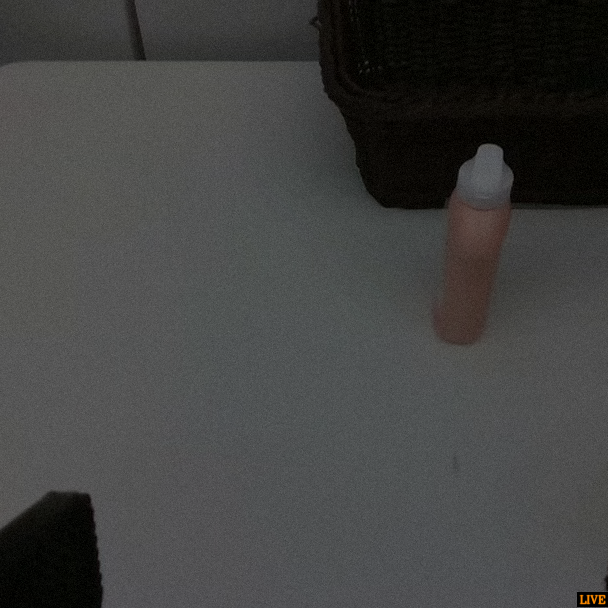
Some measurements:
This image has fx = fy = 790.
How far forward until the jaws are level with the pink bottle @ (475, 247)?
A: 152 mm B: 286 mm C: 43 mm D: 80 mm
B
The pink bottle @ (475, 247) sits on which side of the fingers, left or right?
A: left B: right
B
